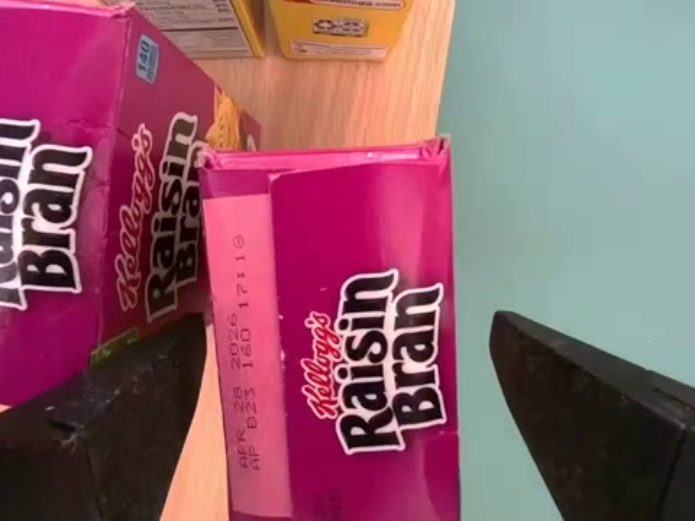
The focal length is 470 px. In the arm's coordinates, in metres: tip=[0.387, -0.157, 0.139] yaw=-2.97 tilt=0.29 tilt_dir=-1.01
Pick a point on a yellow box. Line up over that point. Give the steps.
Yellow box: pixel (329, 29)
Going straight down, the gripper lands at: (363, 341)
Offset right in the picture ≈ -0.013 m
Offset up in the picture ≈ 0.090 m
Picture right, in the arm's axes = (cos(yaw), sin(yaw)) = (cos(-2.97), sin(-2.97)) = (-0.985, -0.171)
Picture up, in the arm's axes = (-sin(yaw), cos(yaw)) = (0.171, -0.985)
Move = offset right × picture right + offset up × picture up = -0.013 × (-0.985, -0.171) + 0.090 × (0.171, -0.985) = (0.028, -0.086) m
Goal = tip + move = (0.387, -0.157) + (0.028, -0.086) = (0.415, -0.243) m
Length of the move = √(0.028² + (-0.086)²) = 0.090 m
Lined up before the move (within 0.02 m)? 0.090 ≥ 0.02, so no
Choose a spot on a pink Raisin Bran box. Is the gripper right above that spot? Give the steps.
Pink Raisin Bran box: pixel (329, 236)
Going straight down, the gripper lands at: (363, 341)
Offset right in the picture ≈ -0.006 m
Offset up in the picture ≈ 0.025 m
Picture right, in the arm's axes = (cos(yaw), sin(yaw)) = (cos(-2.97), sin(-2.97)) = (-0.985, -0.171)
Picture up, in the arm's axes = (-sin(yaw), cos(yaw)) = (0.171, -0.985)
Move = offset right × picture right + offset up × picture up = -0.006 × (-0.985, -0.171) + 0.025 × (0.171, -0.985) = (0.010, -0.024) m
Goal = tip + move = (0.387, -0.157) + (0.010, -0.024) = (0.397, -0.181) m
Length of the move = √(0.010² + (-0.024)²) = 0.026 m
Lined up (within 0.02 m)? 0.026 ≥ 0.02, so no
